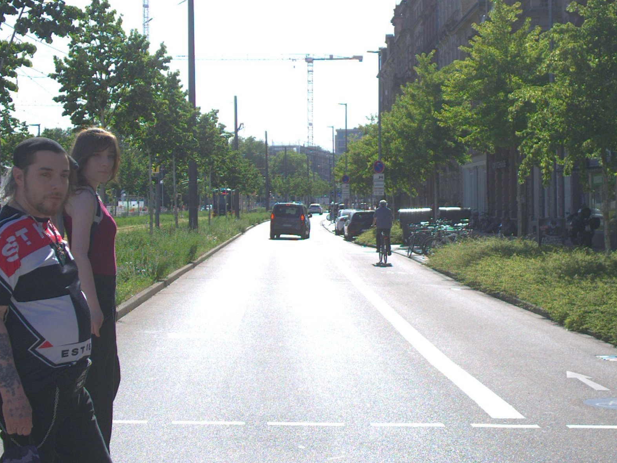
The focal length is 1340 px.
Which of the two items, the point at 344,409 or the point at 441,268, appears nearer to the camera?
the point at 344,409

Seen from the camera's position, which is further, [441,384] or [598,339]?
[598,339]

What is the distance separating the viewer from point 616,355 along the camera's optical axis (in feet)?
49.9

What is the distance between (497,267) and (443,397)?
55.3 ft

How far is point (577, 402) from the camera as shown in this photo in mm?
11032

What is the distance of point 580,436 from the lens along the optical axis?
368 inches

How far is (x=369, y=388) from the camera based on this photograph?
1173 cm

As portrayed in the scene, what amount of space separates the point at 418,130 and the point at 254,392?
46.4 metres

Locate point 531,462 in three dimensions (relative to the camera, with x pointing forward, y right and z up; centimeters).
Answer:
(832, 138, -142)

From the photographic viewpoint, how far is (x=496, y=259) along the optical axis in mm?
28854

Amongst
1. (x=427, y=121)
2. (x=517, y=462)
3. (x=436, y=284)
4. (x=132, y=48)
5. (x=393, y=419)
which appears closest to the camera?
(x=517, y=462)

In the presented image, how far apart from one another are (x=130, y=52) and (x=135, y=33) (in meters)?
0.97

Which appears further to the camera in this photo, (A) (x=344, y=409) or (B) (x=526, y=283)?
(B) (x=526, y=283)

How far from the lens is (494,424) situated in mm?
9799

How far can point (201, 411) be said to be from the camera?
33.4 feet

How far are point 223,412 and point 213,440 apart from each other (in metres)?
1.27

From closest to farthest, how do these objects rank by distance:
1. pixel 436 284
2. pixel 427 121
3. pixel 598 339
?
pixel 598 339 → pixel 436 284 → pixel 427 121

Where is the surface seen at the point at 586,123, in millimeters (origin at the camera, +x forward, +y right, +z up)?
(26431, 5466, 2116)

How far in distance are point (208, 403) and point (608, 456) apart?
337cm

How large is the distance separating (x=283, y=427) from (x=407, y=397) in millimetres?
1937

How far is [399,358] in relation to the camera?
14117 millimetres

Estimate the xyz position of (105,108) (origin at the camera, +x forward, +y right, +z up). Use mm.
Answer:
(26052, -3945, 2386)

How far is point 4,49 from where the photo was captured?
16.5 m
